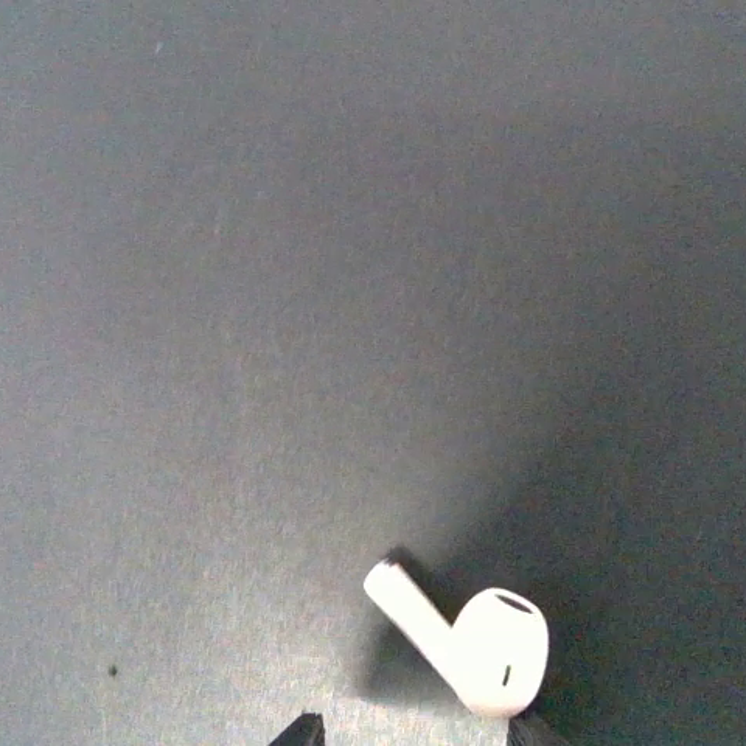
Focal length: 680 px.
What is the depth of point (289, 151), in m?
0.123
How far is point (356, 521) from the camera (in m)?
0.119
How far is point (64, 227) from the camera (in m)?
0.141
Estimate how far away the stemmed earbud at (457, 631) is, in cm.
11.5
